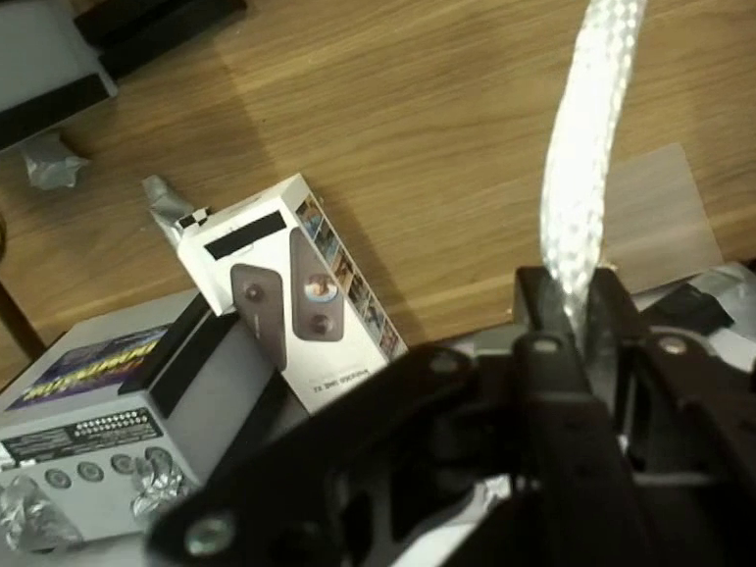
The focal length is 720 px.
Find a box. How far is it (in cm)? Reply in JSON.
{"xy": [262, 251], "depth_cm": 67.2}
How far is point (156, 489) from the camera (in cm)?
61.4
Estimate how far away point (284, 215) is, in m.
0.653
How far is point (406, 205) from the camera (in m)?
0.700
